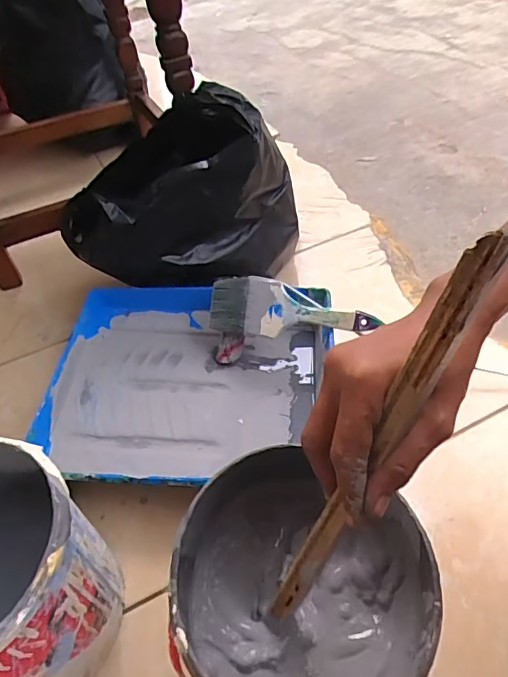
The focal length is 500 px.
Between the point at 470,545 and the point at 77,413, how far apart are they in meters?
0.468

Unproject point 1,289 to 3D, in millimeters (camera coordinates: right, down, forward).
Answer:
(-421, -81, 833)

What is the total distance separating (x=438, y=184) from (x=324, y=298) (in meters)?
0.718

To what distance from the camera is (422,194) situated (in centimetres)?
120.4

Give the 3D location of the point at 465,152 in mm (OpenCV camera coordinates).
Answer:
(569, -500, 1338)

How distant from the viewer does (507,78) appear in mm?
1711

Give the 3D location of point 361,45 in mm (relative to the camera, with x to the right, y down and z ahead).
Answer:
(445, -1211, 2051)

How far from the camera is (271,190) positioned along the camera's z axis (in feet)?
2.226

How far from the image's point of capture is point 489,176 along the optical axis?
4.044 feet

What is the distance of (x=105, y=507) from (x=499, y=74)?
6.323 feet

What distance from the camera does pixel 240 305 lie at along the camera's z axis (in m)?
0.632

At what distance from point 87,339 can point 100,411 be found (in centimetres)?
12.4

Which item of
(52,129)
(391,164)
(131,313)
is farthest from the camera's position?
(391,164)

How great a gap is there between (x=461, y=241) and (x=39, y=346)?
34.71 inches

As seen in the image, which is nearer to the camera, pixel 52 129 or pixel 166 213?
pixel 166 213

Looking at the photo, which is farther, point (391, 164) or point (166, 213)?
point (391, 164)

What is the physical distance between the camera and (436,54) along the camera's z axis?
6.372 feet

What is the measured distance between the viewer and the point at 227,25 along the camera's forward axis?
7.260ft

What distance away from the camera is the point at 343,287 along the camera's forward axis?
809 mm

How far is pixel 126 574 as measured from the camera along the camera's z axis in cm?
52.0

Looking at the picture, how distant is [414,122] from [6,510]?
4.829 feet

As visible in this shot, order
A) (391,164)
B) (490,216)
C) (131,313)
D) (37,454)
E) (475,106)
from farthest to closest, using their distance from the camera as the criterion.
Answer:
(475,106)
(391,164)
(490,216)
(131,313)
(37,454)

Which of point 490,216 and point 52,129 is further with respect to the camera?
point 490,216
